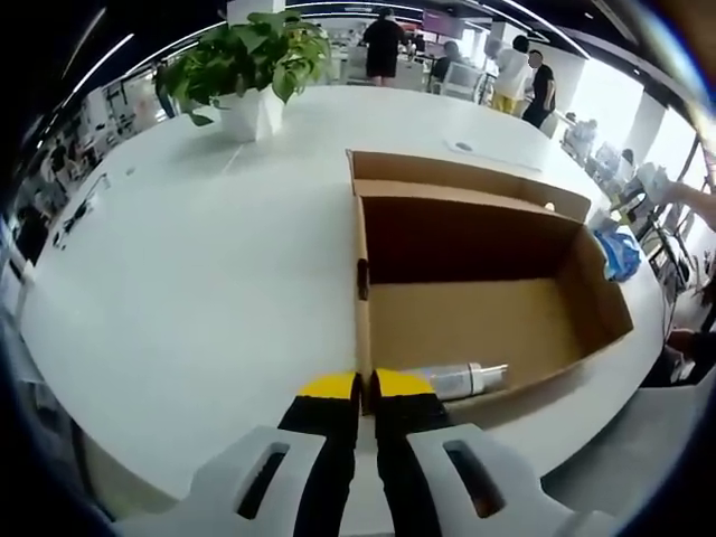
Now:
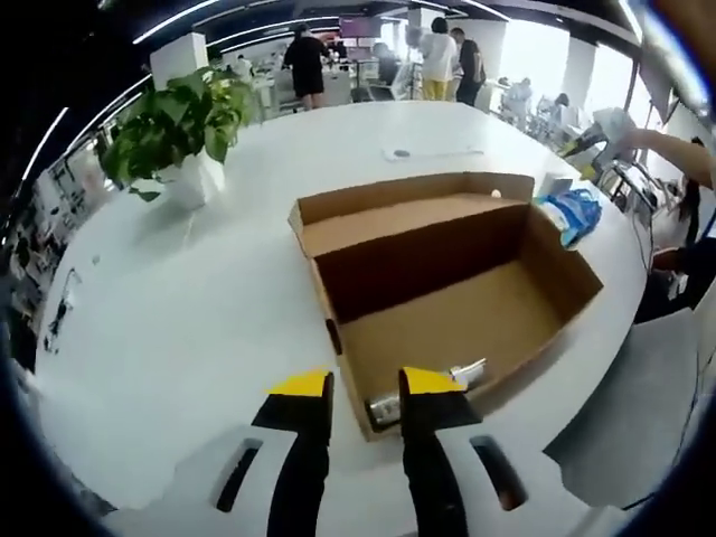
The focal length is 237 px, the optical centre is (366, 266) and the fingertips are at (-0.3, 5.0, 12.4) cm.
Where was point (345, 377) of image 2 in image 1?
[360, 330]
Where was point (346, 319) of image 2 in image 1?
[376, 280]
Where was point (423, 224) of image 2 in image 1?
[476, 202]
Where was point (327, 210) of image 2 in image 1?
[380, 171]
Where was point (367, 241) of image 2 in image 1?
[419, 198]
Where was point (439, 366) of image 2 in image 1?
[459, 358]
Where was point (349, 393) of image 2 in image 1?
[359, 346]
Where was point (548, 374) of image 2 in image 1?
[557, 404]
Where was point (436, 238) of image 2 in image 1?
[486, 224]
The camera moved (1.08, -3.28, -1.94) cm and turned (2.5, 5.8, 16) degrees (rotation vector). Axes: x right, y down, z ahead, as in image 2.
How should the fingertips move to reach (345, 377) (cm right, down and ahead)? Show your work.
Match in image 1: (360, 330)
Lens distortion: too large to triangulate
Depth ≈ 14.2 cm
Right of the camera ≈ -1.4 cm
Down from the camera ≈ 7.3 cm
Offset = (right, down, depth) - fingertips = (-1.4, 7.3, 14.2) - (-0.3, 5.0, 12.4) = (-1.1, 2.3, 1.8) cm
Would the fingertips close on that exact spot? no
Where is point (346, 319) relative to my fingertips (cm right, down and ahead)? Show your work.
Match in image 1: (376, 280)
Lens distortion: small
With the camera's turn undone = (376, 280) rotated by (-2.5, -5.8, -16) degrees = (357, 290)
Parallax in y = 290 - 319 = -29 px
Pixels from centre = 290 - 266 = 24 px
Depth = (focal length × move down - pixels from centre × move ahead) / parallax = (237 × (-3.28) - 24 × (-1.94)) / (-29) = (-777.36 - (-46.56)) / (-29) = -730.8 / (-29) = 25.2 cm
Right of the camera = (x - centre x) × depth / focal length = (346 - 366) × 25.2 / 237 = -2.1 cm
Down from the camera = (y - centre y) × depth / focal length = (319 - 266) × 25.2 / 237 = 5.6 cm
Offset = (right, down, depth) - fingertips = (-2.1, 5.6, 25.2) - (-0.3, 5.0, 12.4) = (-1.8, 0.6, 12.8) cm
Would the fingertips close on that exact spot? no
